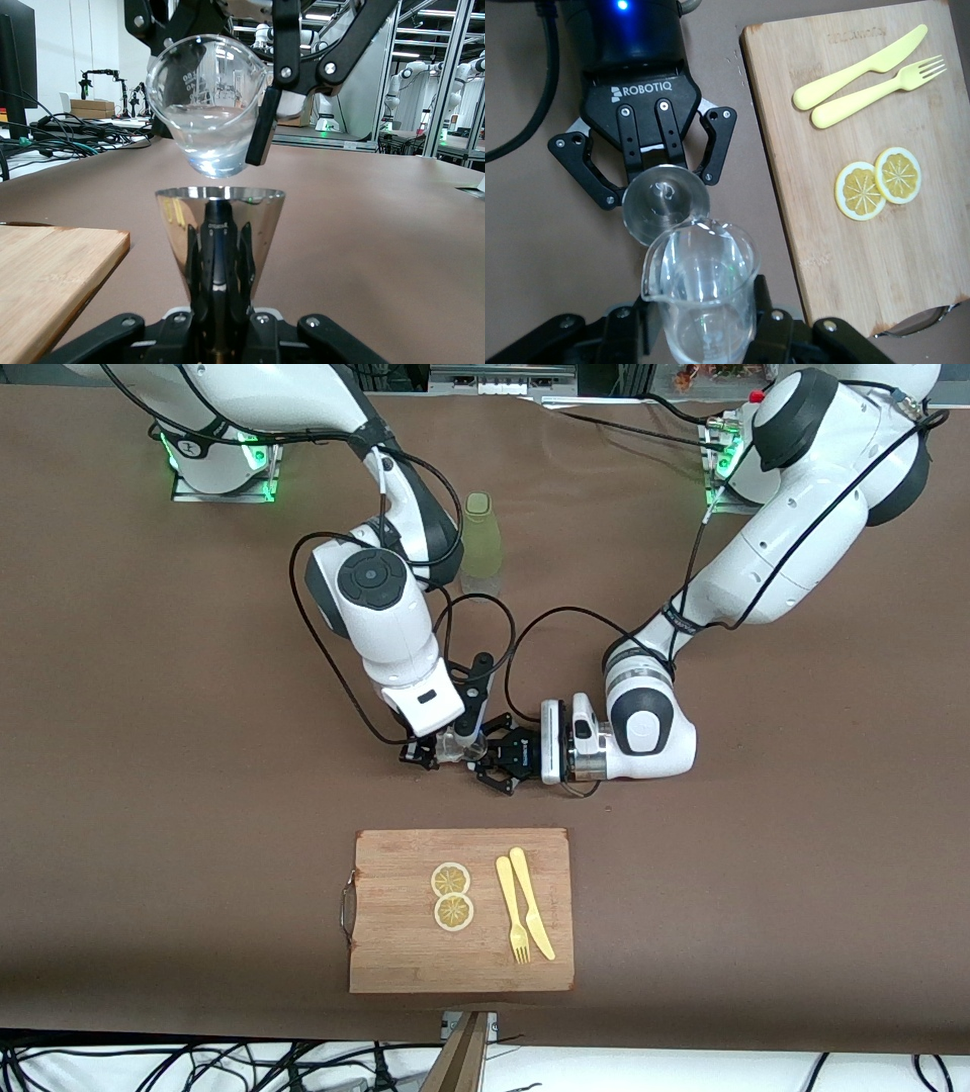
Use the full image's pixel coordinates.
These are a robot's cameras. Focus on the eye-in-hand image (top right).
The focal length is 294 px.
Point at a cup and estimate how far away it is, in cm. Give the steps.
Location: (700, 292)
Opposite edges: (641, 290), (753, 290)
Size in pixels = 753 − 641 = 112 px
Physical size ≈ 5.1 cm
Distance = focal length × physical size ÷ size in pixels = 294 × 5.1 ÷ 112 = 13.4 cm
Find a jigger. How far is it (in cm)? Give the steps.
Location: (666, 202)
Opposite edges: (623, 220), (701, 180)
Size in pixels = √((701 − 623)² + (220 − 180)²) = 88 px
Physical size ≈ 5.0 cm
Distance = focal length × physical size ÷ size in pixels = 294 × 5.0 ÷ 88 = 16.7 cm
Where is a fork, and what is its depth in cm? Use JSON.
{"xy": [879, 89], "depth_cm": 29.2}
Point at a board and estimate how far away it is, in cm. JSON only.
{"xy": [788, 190], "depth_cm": 28.2}
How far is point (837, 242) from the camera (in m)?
0.290
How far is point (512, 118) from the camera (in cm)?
25.5
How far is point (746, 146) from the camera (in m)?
0.293
